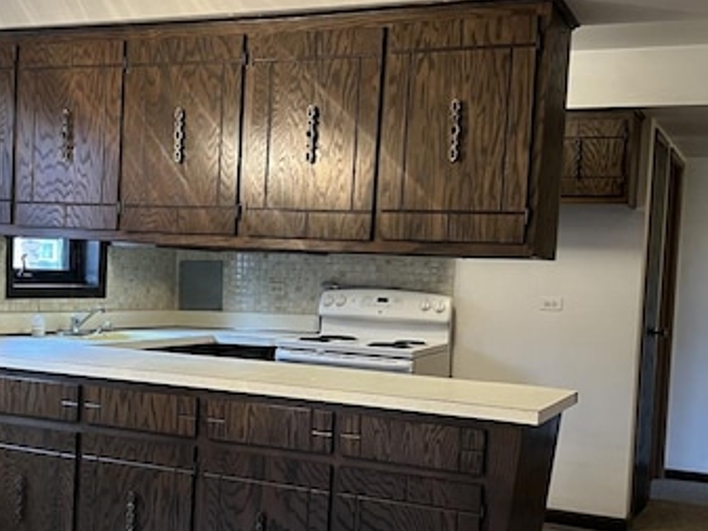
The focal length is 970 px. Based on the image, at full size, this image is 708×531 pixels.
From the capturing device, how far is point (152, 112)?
3.67 metres

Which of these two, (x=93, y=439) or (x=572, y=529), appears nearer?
(x=93, y=439)

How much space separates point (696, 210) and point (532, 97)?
3981 millimetres

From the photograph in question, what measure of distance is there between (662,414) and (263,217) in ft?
13.4

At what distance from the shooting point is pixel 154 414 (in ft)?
11.3

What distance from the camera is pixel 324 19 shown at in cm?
342

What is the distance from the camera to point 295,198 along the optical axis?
3459mm

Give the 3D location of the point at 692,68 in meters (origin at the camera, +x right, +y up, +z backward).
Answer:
(1.59, 0.93, -4.77)

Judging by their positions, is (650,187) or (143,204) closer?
(143,204)

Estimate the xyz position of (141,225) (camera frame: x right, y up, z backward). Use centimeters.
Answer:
(-81, 15, -366)

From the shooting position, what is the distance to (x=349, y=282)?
583 cm

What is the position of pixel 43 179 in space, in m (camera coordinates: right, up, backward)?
(-1.24, 0.34, -3.82)

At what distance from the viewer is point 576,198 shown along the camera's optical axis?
5084 millimetres

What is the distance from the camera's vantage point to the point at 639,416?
5.41 m

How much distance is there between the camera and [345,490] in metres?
3.18

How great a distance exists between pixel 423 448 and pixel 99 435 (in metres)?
1.25

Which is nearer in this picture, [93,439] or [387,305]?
[93,439]

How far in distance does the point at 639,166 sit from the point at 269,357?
7.15 ft

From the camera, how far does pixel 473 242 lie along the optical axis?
126 inches

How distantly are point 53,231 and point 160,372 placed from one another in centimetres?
80

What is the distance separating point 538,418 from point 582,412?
7.94ft
